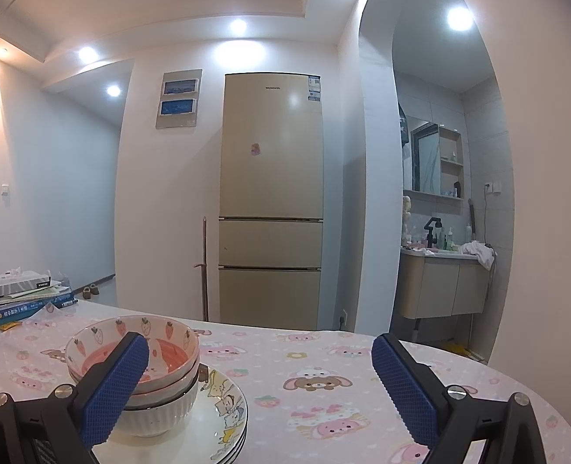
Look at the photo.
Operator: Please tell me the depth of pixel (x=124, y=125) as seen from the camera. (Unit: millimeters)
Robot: It's about 1728 mm away.
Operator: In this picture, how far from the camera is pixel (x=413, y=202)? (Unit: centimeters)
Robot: That's 189.7 cm.
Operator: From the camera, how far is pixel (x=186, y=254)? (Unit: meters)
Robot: The depth is 1.778 m.
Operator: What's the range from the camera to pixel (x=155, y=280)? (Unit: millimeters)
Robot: Estimated at 1764 mm.
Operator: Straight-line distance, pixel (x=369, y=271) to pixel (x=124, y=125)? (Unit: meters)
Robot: Around 2.051 m.
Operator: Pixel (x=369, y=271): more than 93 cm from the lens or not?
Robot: Yes.
